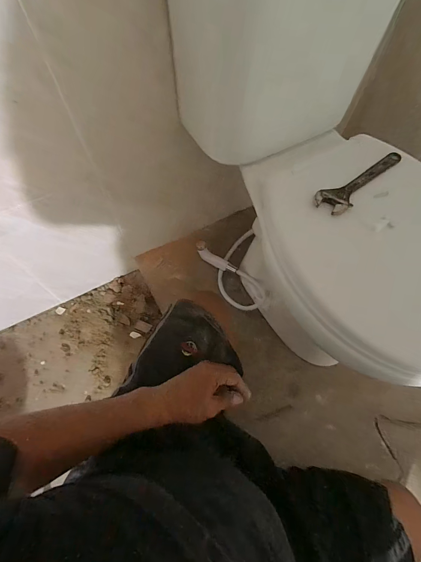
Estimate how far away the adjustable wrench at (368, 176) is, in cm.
49.2
